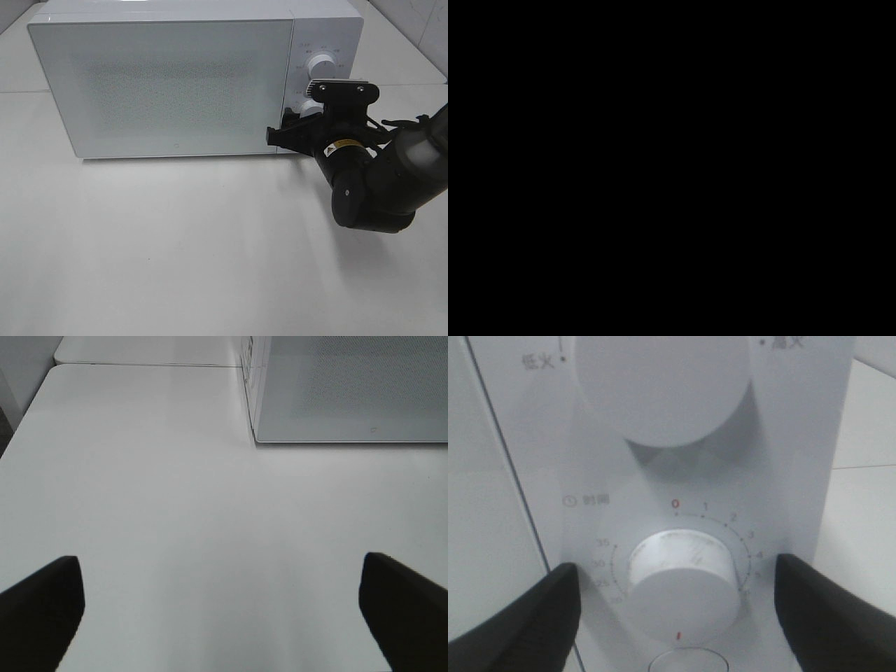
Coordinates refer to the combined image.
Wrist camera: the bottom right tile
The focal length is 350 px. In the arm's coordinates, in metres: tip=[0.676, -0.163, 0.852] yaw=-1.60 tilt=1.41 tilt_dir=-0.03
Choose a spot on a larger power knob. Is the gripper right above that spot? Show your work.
Larger power knob: at (661, 385)
Where the gripper would land: (672, 582)
Gap right in the picture ≈ -0.005 m
Gap up in the picture ≈ -0.013 m (as if seen from straight overhead; perspective puts the point's pixel above the landing spot)
Picture right, in the arm's axes = (cos(yaw), sin(yaw)) = (cos(-1.60), sin(-1.60)) = (-0.029, -1.000)
Picture up, in the arm's axes = (-sin(yaw), cos(yaw)) = (1.000, -0.029)
Move = gap right × picture right + gap up × picture up = -0.005 × (-0.029, -1.000) + (-0.013) × (1.000, -0.029) = (-0.013, 0.005) m
Target = tip + move = (0.676, -0.163) + (-0.013, 0.005) = (0.663, -0.158) m
Length of the move = √((-0.013)² + 0.005²) = 0.014 m
Lined up (within 0.02 m)? 0.014 < 0.02, so yes
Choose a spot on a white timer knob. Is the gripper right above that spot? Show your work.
White timer knob: at (682, 589)
Where the gripper would land: (672, 582)
Gap right in the picture ≈ 0.003 m
Gap up in the picture ≈ -0.012 m
Picture right, in the arm's axes = (cos(yaw), sin(yaw)) = (cos(-1.60), sin(-1.60)) = (-0.029, -1.000)
Picture up, in the arm's axes = (-sin(yaw), cos(yaw)) = (1.000, -0.029)
Move = gap right × picture right + gap up × picture up = 0.003 × (-0.029, -1.000) + (-0.012) × (1.000, -0.029) = (-0.012, -0.003) m
Target = tip + move = (0.676, -0.163) + (-0.012, -0.003) = (0.664, -0.166) m
Length of the move = √((-0.012)² + (-0.003)²) = 0.012 m
Lined up (within 0.02 m)? 0.012 < 0.02, so yes
